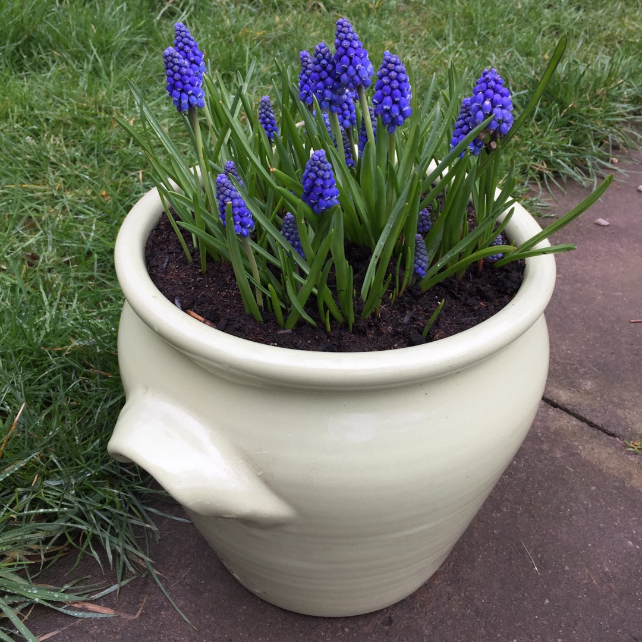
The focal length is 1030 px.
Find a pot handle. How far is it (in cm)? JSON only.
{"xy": [193, 463], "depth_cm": 58.1}
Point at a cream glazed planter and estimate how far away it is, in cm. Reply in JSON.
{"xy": [327, 436], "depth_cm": 57.3}
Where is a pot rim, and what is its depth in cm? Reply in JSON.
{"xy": [326, 361], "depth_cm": 55.1}
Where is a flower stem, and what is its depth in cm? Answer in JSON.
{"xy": [204, 176], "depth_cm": 66.9}
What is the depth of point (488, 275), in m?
0.682
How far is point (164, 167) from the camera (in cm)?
66.7
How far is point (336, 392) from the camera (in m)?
0.566
